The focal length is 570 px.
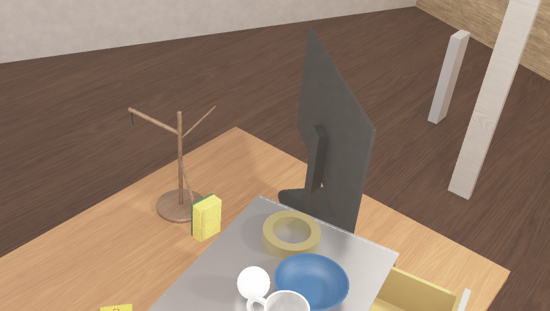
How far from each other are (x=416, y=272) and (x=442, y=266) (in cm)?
7.7

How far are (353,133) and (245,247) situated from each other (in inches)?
13.53

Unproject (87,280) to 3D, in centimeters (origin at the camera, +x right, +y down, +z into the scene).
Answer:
(-43.5, 29.1, 132.5)

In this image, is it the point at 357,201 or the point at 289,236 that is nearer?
the point at 289,236

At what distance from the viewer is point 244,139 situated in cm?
185.4

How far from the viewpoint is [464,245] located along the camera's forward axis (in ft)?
8.757

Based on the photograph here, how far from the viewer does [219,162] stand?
5.707 feet

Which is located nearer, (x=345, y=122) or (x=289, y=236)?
(x=289, y=236)

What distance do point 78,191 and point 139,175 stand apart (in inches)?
12.00

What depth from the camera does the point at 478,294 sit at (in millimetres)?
1389

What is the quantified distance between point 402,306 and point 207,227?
48.7cm

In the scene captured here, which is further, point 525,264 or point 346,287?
point 525,264

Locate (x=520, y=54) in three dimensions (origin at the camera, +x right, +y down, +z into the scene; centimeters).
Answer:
(106.2, -43.6, 247.5)

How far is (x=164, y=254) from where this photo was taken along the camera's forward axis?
4.636 ft

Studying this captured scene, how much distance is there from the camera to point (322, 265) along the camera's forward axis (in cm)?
105.1

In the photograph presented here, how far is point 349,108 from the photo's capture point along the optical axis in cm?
124.6

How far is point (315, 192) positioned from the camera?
149.1cm
